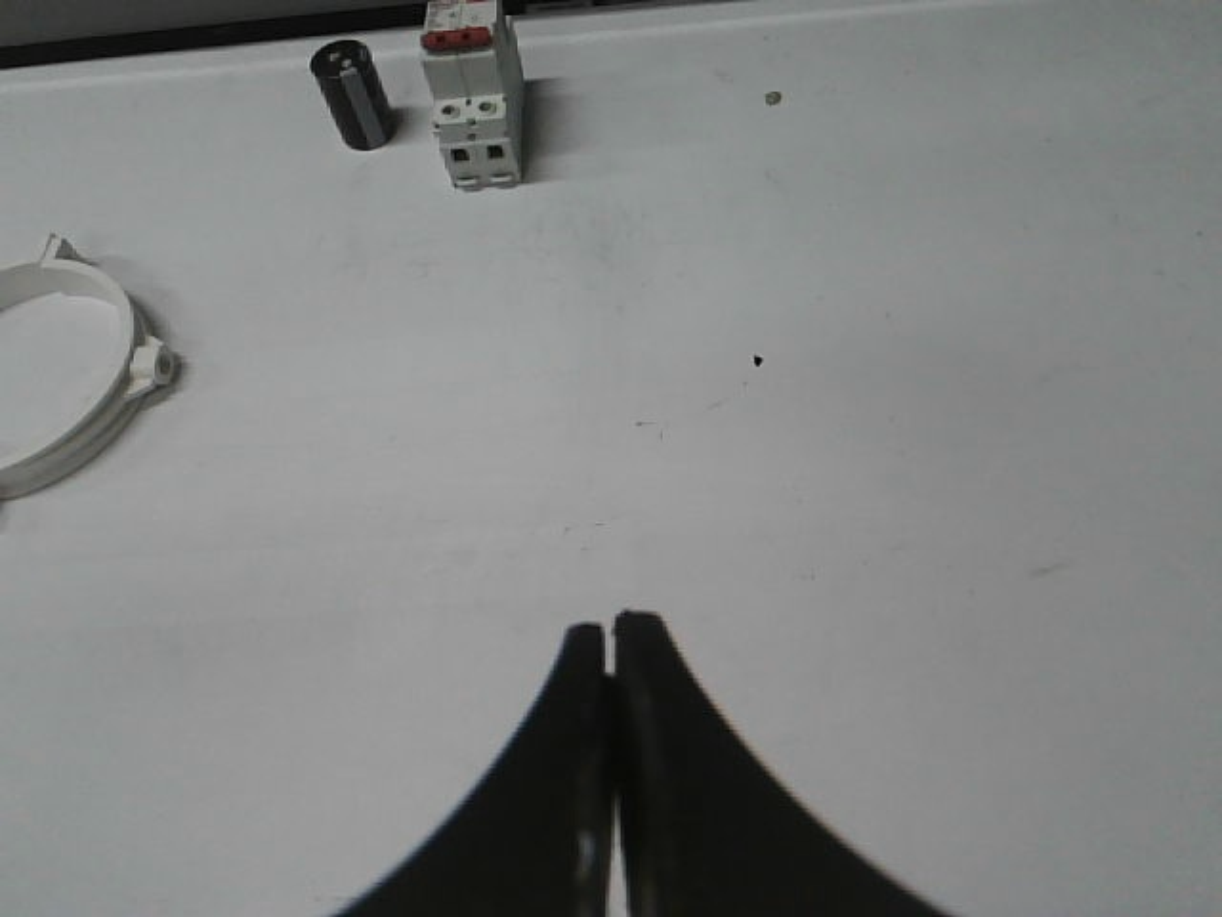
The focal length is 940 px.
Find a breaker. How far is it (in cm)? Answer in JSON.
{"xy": [468, 42], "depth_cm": 42.6}
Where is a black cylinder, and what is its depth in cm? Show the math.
Position in the image: (340, 65)
Edge pixels: (328, 107), (380, 83)
Apparent size = sqrt((380 - 328)^2 + (107 - 83)^2) = 57 px
Physical size ≈ 2.9 cm
Distance = focal length * physical size / apparent size = 940 * 2.9 / 57 = 47.8 cm
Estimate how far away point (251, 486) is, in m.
0.397
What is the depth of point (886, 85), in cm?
48.6
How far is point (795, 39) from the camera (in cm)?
51.2
